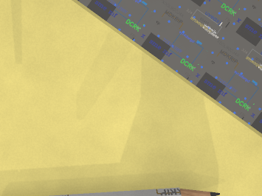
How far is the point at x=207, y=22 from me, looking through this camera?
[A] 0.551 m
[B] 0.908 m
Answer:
[B] 0.908 m
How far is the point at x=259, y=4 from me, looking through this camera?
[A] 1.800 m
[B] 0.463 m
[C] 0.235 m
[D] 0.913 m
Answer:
[D] 0.913 m
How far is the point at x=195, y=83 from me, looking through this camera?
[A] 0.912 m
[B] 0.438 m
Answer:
[A] 0.912 m
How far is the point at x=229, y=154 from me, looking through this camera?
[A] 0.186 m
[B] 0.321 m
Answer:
[A] 0.186 m
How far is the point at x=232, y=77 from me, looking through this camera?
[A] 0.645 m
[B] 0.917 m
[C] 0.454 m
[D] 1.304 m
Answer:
[B] 0.917 m
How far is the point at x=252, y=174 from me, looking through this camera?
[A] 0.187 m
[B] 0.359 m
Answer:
[A] 0.187 m
